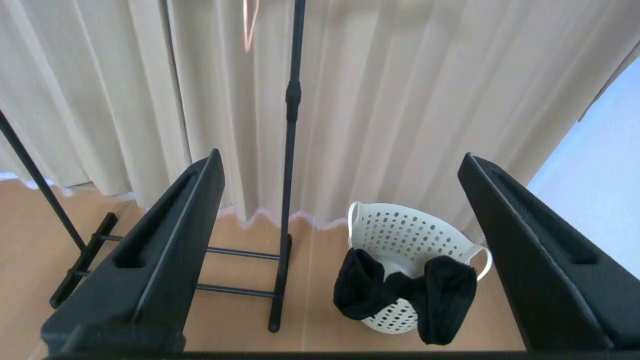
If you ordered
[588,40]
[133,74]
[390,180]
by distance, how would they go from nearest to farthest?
[588,40]
[133,74]
[390,180]

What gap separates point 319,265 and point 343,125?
0.590 meters

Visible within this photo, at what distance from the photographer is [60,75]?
1039 millimetres

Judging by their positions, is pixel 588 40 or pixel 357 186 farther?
pixel 357 186

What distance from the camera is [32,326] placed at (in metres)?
1.042

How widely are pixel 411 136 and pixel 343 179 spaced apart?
0.311m

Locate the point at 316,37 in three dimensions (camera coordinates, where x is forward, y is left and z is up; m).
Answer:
(0.925, 0.006, 0.403)

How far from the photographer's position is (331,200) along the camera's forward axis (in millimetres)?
1345

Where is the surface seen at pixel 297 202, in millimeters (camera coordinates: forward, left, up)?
(1431, 93, -102)

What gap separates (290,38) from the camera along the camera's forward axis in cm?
88.7

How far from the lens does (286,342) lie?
1093 millimetres

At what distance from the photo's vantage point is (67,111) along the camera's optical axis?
114.1cm

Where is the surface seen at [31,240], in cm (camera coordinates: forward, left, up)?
(126.4, 113.1, -24.3)

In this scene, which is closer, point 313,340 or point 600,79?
point 600,79

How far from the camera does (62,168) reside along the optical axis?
4.552ft

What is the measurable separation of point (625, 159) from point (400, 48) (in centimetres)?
70.2

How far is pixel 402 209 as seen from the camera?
1186mm

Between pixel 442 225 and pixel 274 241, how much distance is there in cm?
67.8

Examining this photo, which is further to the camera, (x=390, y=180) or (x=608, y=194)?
(x=390, y=180)

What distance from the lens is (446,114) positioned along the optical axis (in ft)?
3.402

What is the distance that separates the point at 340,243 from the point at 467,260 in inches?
21.09

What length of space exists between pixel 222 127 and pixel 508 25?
2.954 feet

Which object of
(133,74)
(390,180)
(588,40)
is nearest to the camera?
(588,40)
